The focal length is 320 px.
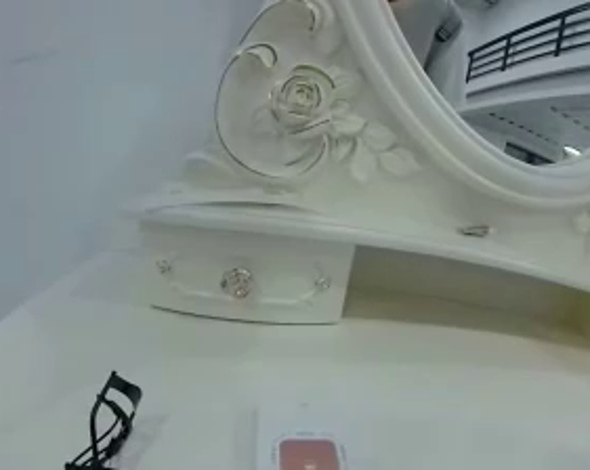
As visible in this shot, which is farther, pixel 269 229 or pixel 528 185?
pixel 528 185

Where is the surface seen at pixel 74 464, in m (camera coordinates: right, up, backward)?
(-0.097, -0.086, -0.096)

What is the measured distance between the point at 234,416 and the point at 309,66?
1.031 feet

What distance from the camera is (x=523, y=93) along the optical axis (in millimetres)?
4167

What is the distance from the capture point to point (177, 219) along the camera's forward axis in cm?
23.0

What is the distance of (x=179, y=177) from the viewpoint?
0.348 metres

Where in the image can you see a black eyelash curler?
[103,447]

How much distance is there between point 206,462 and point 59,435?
0.084 meters

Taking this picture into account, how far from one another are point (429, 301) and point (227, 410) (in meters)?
0.288

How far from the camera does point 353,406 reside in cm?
17.0

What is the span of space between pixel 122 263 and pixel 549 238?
21.08 inches

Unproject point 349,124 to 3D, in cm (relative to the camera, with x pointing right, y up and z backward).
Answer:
(5.4, 11.5, -33.9)

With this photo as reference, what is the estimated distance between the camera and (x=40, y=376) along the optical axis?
6.52 inches

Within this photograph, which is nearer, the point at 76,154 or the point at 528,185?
the point at 528,185

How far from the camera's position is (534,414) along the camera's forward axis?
0.170 meters

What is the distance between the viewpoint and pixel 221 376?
0.613ft

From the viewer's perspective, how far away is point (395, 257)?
36.1 cm

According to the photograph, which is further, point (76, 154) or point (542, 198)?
point (76, 154)
